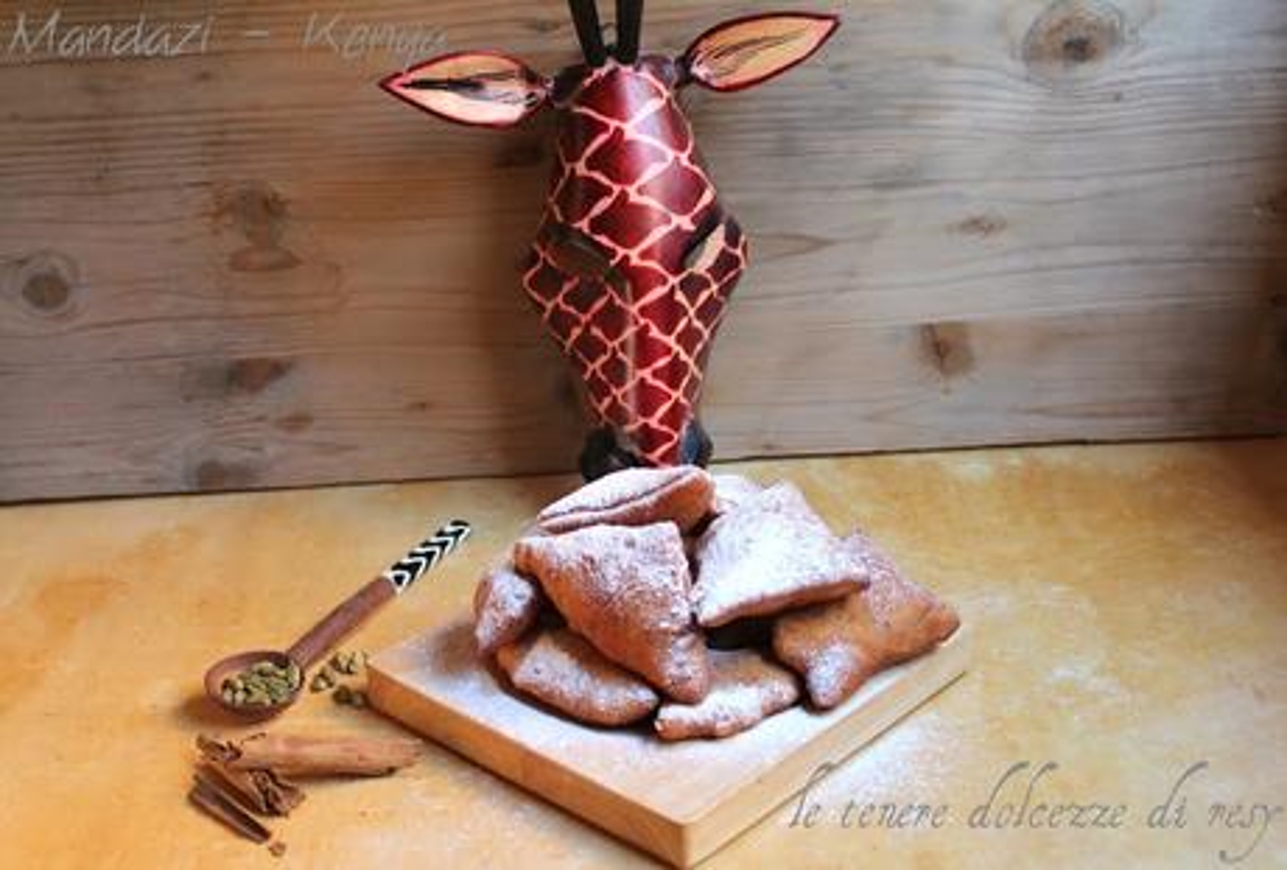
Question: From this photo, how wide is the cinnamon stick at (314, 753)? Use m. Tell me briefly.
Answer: 0.015 m or so.

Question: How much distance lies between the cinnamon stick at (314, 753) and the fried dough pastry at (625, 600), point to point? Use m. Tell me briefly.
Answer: Roughly 0.129 m.

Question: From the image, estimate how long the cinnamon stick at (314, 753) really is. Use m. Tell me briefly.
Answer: Best guess, 0.081 m.

